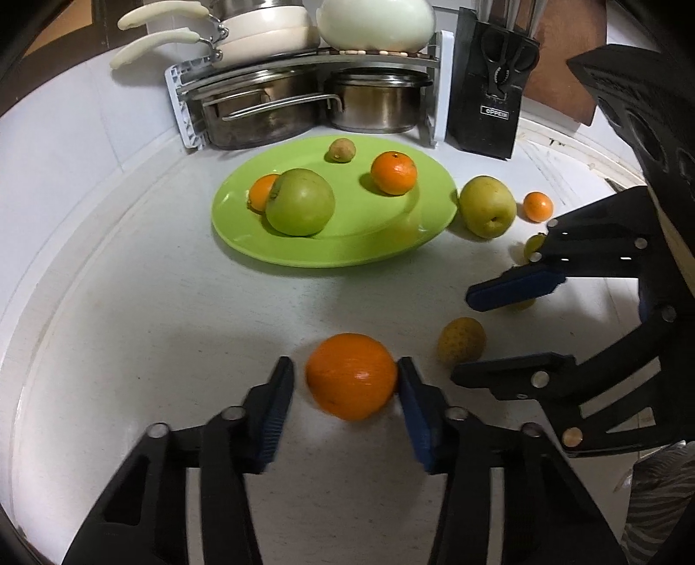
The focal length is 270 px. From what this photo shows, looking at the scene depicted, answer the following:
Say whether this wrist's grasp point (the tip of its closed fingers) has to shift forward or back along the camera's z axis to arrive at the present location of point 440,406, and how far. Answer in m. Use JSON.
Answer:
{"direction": "back", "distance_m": 0.050}

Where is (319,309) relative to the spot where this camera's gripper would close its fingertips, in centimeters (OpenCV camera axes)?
(-1.5, -2.6, 3.5)

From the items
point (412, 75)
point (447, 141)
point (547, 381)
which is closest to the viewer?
point (547, 381)

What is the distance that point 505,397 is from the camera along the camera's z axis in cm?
9.3

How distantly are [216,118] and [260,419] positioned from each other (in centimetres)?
39.6

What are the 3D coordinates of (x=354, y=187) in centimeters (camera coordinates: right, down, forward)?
(0.9, -10.3, 24.1)

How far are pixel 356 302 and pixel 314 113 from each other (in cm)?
35.3

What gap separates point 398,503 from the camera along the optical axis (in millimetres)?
97

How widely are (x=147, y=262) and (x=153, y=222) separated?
0.07 meters

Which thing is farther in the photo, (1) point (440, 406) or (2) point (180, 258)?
(2) point (180, 258)

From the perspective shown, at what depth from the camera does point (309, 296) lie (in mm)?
171

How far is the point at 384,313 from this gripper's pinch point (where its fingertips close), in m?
0.05

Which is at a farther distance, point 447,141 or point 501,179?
point 447,141

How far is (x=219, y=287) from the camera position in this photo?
179 mm

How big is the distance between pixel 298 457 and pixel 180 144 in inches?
18.90

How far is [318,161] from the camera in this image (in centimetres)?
27.8

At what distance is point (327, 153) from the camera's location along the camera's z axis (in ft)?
0.92

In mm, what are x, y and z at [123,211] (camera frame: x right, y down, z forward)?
(-310, -117, 265)

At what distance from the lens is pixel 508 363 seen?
0.09 m

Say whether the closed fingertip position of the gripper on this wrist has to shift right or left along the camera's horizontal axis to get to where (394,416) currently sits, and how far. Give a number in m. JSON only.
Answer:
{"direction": "right", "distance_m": 0.026}

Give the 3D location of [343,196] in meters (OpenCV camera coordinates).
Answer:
(-0.001, -0.090, 0.232)

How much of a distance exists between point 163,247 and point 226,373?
0.16 m

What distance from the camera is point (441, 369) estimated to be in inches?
5.41

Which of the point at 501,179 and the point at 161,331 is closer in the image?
the point at 161,331

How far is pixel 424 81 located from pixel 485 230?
28.0cm

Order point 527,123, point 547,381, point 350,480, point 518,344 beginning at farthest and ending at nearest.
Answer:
point 527,123, point 518,344, point 350,480, point 547,381

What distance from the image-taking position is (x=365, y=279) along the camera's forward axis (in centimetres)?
17.8
